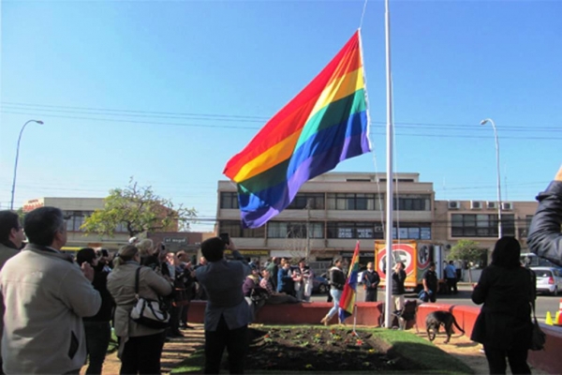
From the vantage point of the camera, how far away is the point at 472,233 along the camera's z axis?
59656mm

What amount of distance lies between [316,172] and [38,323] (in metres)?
5.78

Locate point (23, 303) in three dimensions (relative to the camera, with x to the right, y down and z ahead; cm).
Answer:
(-162, 73, 306)

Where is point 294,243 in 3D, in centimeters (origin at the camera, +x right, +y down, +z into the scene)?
(158, 648, 5644)

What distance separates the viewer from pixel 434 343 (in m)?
10.1

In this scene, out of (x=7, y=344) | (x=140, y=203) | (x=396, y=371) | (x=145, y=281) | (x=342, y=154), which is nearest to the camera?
(x=7, y=344)

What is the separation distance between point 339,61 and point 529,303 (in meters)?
5.82

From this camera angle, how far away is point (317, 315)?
12695 mm

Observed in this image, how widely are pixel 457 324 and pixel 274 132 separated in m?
6.06

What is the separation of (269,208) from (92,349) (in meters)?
3.68

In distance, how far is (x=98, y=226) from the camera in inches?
1845

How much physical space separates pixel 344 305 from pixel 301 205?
4868 centimetres

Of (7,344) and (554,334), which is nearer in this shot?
(7,344)

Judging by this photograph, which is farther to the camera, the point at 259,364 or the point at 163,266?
the point at 163,266

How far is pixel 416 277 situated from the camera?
25625 millimetres

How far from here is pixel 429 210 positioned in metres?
57.7

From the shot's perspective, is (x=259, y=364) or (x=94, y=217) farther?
(x=94, y=217)

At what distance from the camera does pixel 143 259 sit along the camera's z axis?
19.3ft

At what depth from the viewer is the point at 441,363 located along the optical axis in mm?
7277

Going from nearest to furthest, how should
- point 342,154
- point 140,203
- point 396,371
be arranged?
point 396,371 < point 342,154 < point 140,203

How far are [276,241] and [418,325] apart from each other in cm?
4610

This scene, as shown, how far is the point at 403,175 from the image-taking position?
6469cm

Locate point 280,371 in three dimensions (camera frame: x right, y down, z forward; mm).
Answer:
(-7, 2597, 6848)
